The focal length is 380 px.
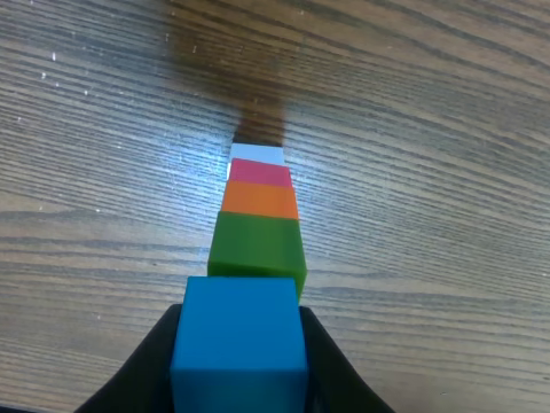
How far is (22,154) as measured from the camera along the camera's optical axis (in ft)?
0.601

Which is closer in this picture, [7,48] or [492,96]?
[7,48]

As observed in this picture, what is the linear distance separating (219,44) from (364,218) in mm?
117

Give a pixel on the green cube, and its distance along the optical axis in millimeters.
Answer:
[259,248], 104 millimeters

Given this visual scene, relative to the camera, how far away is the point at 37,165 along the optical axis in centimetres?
18.6

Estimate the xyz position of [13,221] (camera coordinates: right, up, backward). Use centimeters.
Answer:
(-15.1, -0.9, -20.1)

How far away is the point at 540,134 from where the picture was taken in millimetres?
194

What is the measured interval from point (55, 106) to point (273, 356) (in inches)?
6.49

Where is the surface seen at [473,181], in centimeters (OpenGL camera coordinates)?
(10.2, 1.3, -20.4)

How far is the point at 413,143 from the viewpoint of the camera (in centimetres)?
19.2

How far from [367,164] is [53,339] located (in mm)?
236

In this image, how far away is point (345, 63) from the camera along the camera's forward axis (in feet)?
0.568

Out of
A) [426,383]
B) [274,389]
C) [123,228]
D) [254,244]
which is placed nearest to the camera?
[274,389]

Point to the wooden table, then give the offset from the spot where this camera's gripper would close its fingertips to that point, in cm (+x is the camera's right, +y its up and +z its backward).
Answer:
[44,172], offset (-11.3, 5.0, -9.0)

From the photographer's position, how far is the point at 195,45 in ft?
0.541

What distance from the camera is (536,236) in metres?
0.222

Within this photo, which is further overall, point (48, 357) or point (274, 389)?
point (48, 357)

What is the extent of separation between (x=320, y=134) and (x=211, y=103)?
0.055m

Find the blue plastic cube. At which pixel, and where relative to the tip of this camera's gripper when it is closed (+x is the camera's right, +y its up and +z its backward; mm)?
(238, 327), offset (2, 7, 21)

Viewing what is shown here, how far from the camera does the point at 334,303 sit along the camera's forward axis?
0.239m
